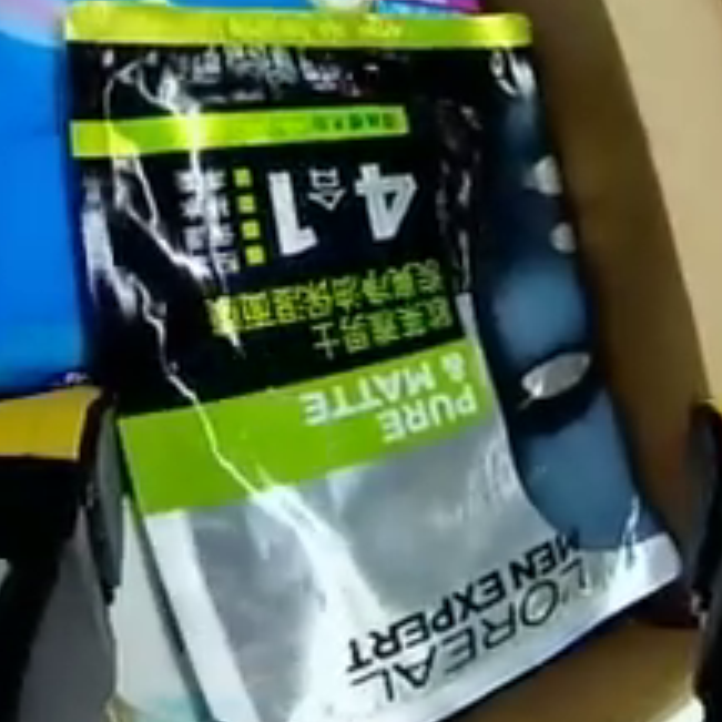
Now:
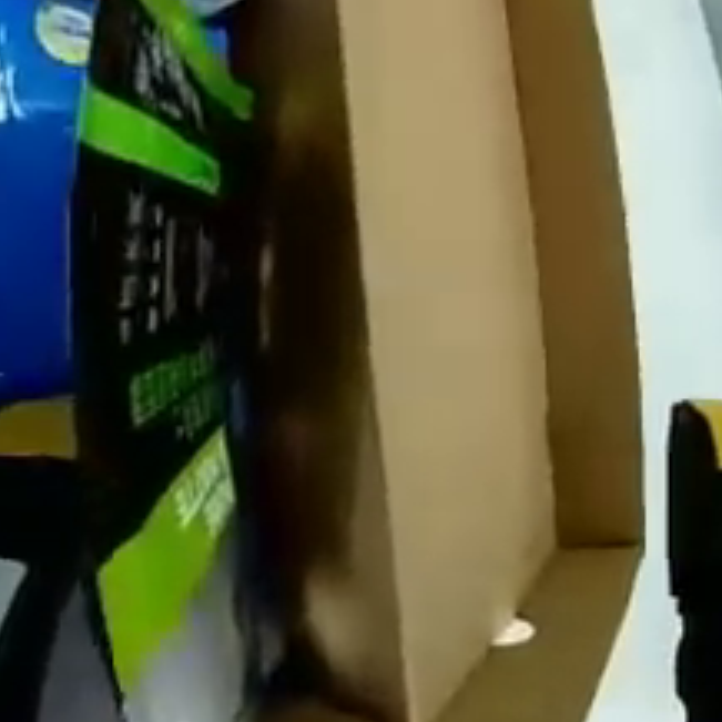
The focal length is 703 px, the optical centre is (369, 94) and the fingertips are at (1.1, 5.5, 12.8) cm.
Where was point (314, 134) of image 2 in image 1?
[585, 63]
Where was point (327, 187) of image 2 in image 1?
[603, 105]
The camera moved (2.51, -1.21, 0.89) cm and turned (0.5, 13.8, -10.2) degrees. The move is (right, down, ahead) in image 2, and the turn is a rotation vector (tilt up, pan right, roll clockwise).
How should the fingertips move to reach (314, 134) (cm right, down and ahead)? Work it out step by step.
Match in image 1: (585, 63)
Lens distortion: small
Without the rotation = (585, 63) rotated by (-0.5, -13.8, 10.2) degrees = (412, 93)
Parallax in x = 412 - 314 = 98 px
Pixels from centre = 412 - 369 = 43 px
Depth = (focal length * move right - pixels from centre * move ahead) / parallax = (703 * 2.51 - 43 * 0.89) / 98 = (1764.53 - 38.27) / 98 = 1726.26 / 98 = 17.6 cm
Right of the camera = (x - centre x) * depth / focal length = (314 - 369) * 17.6 / 703 = -1.4 cm
Down from the camera = (y - centre y) * depth / focal length = (134 - 94) * 17.6 / 703 = 1.0 cm
From the fingertips = (right, down, depth) - fingertips = (-1.4, 1.0, 17.6) - (1.1, 5.5, 12.8) = (-2.5, -4.5, 4.8) cm
Between the fingers? no
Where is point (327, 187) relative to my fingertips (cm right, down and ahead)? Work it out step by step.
Match in image 1: (603, 105)
Lens distortion: too large to triangulate
Depth ≈ 16.4 cm
Right of the camera = (x - centre x) * depth / focal length = (327 - 369) * 16.4 / 703 = -1.0 cm
Down from the camera = (y - centre y) * depth / focal length = (187 - 94) * 16.4 / 703 = 2.2 cm
From the fingertips = (right, down, depth) - fingertips = (-1.0, 2.2, 16.4) - (1.1, 5.5, 12.8) = (-2.1, -3.3, 3.6) cm
Between the fingers? no
